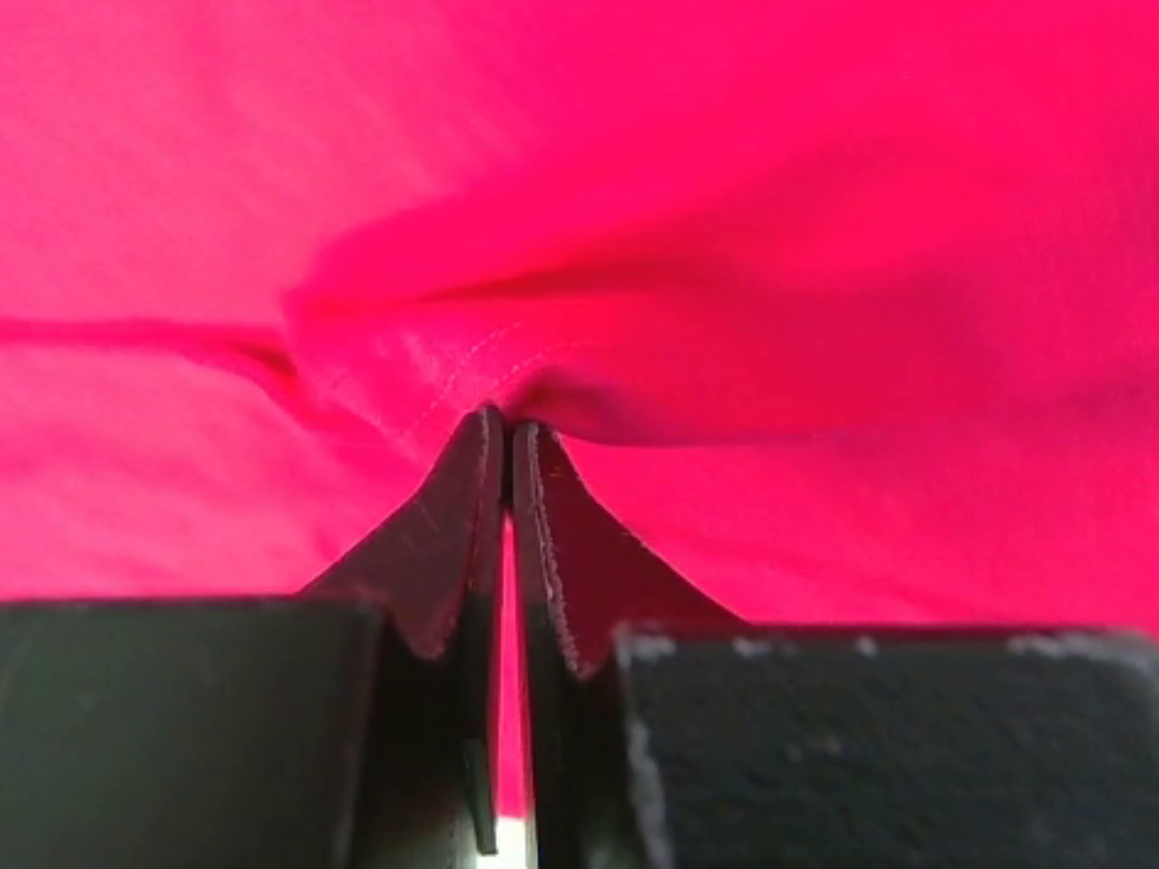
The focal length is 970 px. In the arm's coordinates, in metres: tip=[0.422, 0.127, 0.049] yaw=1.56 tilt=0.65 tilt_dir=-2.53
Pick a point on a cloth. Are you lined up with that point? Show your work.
Cloth: at (769, 104)
Where the gripper would land if it went straight down: (587, 357)
Offset right in the picture ≈ 0.029 m
Offset up in the picture ≈ 0.048 m
Picture right, in the arm's axes = (cos(yaw), sin(yaw)) = (cos(1.56), sin(1.56)) = (0.011, 1.000)
Picture up, in the arm's axes = (-sin(yaw), cos(yaw)) = (-1.000, 0.011)
Move = offset right * picture right + offset up * picture up = 0.029 * (0.011, 1.000) + 0.048 * (-1.000, 0.011) = (-0.048, 0.030) m
New position = tip + move = (0.422, 0.127) + (-0.048, 0.030) = (0.374, 0.157) m
Distance to move = sqrt((-0.048)^2 + 0.030^2) = 0.057 m
Lined up (within 0.02 m)? 0.057 >= 0.02, so no
